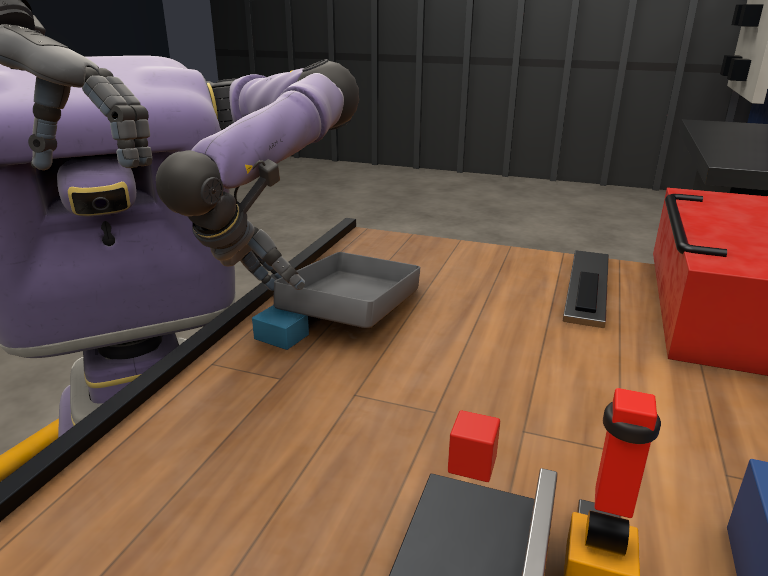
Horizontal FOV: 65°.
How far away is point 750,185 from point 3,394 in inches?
99.00

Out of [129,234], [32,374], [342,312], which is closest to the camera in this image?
[342,312]

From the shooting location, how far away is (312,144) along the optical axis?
18.171 ft

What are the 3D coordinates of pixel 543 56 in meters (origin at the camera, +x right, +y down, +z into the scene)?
(1.223, -1.775, 4.591)

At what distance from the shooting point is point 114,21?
605.0 cm

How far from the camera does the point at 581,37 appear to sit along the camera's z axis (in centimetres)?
445.4

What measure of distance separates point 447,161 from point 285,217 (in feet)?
5.841

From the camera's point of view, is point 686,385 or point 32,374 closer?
point 686,385

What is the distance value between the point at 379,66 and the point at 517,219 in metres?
1.978

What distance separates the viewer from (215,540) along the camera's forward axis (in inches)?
20.55

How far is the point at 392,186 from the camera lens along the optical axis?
186.40 inches

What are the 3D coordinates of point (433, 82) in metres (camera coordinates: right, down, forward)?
(0.409, -1.697, 4.946)

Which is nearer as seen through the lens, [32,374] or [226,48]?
[32,374]

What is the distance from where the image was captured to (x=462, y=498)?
0.521 metres

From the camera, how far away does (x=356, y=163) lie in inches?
213.60

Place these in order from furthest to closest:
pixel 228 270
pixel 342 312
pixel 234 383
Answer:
pixel 228 270 > pixel 342 312 > pixel 234 383

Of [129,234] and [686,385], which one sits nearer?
[686,385]

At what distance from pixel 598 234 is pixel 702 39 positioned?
1.730 metres

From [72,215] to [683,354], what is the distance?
0.935m

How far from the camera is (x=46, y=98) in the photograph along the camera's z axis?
0.543 m

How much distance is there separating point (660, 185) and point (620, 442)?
4808 millimetres

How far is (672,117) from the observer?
442.7cm

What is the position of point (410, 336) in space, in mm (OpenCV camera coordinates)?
(38, 69, 848)
